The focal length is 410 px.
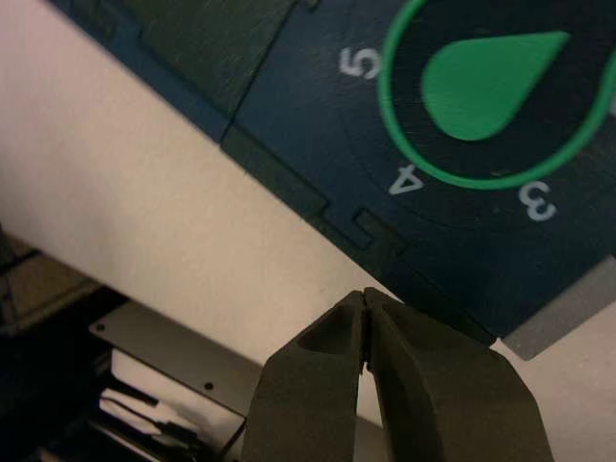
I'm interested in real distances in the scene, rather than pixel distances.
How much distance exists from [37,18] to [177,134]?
109 millimetres

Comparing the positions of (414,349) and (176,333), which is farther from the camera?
(176,333)

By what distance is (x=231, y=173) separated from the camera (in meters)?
0.236

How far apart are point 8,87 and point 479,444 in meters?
0.334

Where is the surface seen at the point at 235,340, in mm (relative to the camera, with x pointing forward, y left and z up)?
(283, 49, -74)

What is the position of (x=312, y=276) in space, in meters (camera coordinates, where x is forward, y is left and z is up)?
(0.239, -0.003, -0.027)

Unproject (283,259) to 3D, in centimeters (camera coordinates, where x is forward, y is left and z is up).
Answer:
(24.3, 1.4, -1.7)

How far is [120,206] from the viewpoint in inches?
10.98

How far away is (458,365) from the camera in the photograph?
79 mm

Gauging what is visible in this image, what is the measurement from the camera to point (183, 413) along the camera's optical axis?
0.459 meters

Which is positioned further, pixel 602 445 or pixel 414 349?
pixel 602 445

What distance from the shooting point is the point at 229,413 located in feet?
1.412

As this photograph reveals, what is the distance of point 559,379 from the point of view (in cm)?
20.1

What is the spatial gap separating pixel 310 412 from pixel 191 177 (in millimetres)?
201

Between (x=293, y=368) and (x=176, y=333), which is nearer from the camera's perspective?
(x=293, y=368)

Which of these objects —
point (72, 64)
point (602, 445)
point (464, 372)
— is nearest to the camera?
point (464, 372)

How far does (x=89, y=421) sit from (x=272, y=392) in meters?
0.357

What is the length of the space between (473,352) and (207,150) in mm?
192

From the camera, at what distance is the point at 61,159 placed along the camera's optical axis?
28.5 centimetres

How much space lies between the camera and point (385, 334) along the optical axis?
10.6 centimetres

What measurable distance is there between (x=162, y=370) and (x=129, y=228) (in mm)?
229

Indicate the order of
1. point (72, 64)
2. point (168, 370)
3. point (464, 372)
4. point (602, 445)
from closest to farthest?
point (464, 372) < point (602, 445) < point (72, 64) < point (168, 370)

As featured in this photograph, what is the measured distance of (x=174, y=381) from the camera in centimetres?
44.6
